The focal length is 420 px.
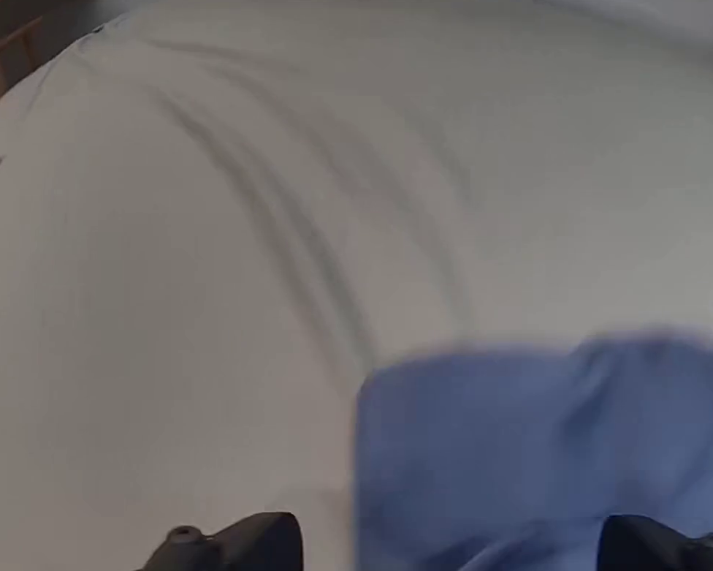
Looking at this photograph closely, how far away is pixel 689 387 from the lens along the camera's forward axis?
0.167 metres

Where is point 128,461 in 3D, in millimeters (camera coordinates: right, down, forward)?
(-112, 77, 169)

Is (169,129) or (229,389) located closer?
(229,389)

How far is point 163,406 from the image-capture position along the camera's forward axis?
186 mm

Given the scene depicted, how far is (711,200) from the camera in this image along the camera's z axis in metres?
0.269

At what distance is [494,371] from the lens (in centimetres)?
18.4

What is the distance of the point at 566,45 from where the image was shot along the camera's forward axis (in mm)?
499

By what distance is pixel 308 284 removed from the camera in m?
0.224

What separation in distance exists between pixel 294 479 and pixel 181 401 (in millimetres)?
68

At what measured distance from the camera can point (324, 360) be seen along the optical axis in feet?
0.644

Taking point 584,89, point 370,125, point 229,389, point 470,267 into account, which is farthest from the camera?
point 584,89

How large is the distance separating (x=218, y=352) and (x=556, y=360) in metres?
0.167

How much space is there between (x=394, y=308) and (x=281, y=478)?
0.326ft

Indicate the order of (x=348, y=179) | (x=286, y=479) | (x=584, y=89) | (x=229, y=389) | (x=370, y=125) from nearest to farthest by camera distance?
(x=286, y=479) < (x=229, y=389) < (x=348, y=179) < (x=370, y=125) < (x=584, y=89)

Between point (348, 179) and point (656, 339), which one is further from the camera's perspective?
point (348, 179)

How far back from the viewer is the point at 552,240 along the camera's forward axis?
23.7 centimetres

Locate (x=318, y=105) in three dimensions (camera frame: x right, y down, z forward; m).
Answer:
(-0.039, -0.159, 0.354)

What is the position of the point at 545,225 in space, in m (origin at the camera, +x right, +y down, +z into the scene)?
(0.118, -0.041, 0.245)

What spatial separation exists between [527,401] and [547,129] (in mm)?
261

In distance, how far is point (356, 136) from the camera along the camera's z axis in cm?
31.4

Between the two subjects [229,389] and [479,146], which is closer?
[229,389]

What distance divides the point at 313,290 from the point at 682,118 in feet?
1.580

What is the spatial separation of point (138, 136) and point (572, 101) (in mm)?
426
